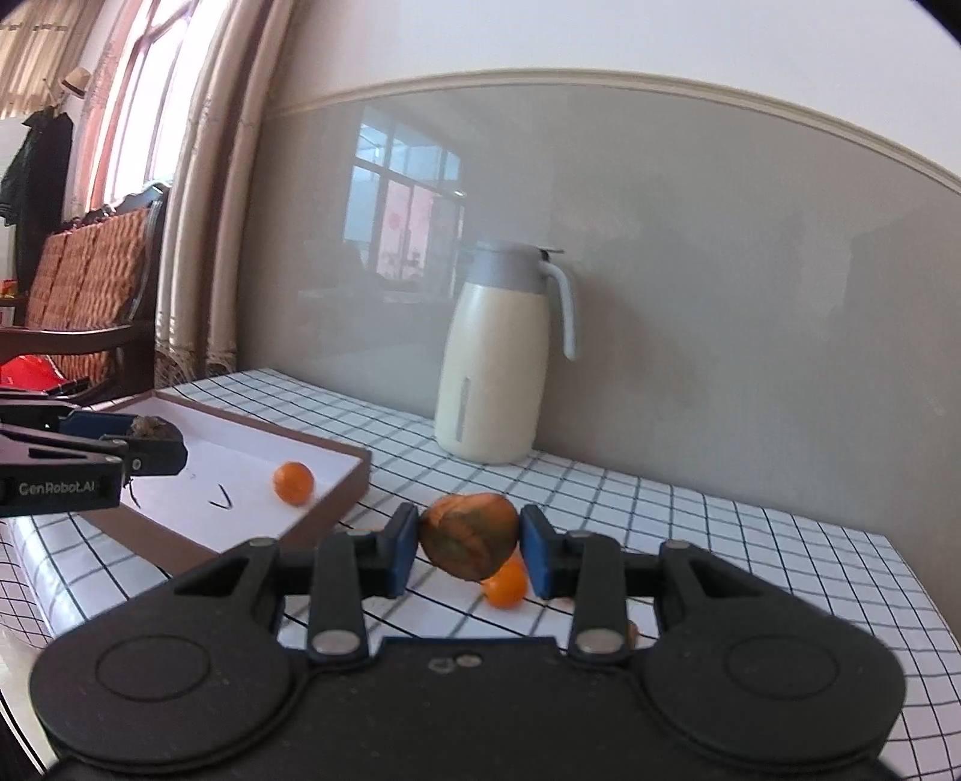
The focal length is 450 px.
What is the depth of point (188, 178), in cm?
68.1
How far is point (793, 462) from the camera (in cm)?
50.3
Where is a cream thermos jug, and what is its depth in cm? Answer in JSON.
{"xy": [495, 356], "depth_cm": 53.1}
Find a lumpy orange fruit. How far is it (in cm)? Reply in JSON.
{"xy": [292, 478], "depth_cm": 38.7}
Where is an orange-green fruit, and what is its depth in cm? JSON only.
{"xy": [468, 535], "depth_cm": 13.3}
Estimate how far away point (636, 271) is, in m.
0.55
